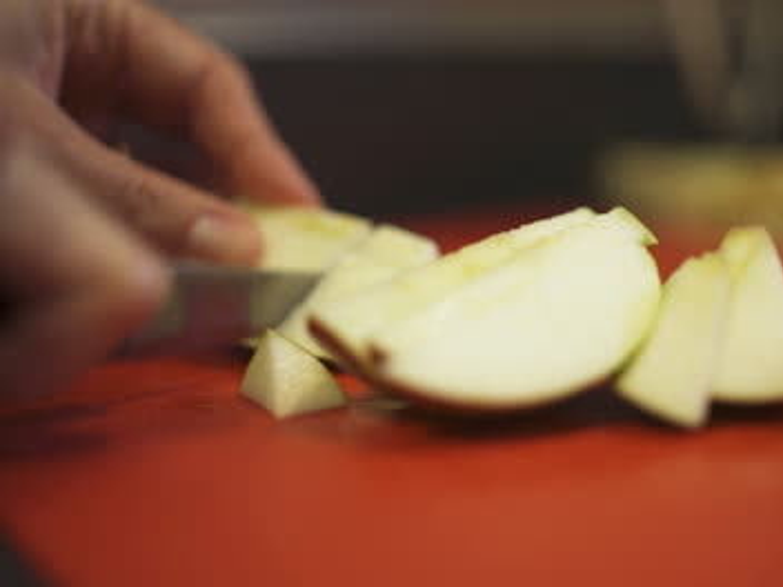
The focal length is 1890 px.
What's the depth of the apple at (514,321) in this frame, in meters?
0.385 meters
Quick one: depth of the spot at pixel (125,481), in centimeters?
36.8 centimeters
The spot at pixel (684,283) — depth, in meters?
0.395 meters
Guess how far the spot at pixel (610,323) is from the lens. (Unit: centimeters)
38.7 centimeters
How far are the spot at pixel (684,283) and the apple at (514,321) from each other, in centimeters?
3.7 centimeters
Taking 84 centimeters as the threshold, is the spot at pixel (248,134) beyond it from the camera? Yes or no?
no
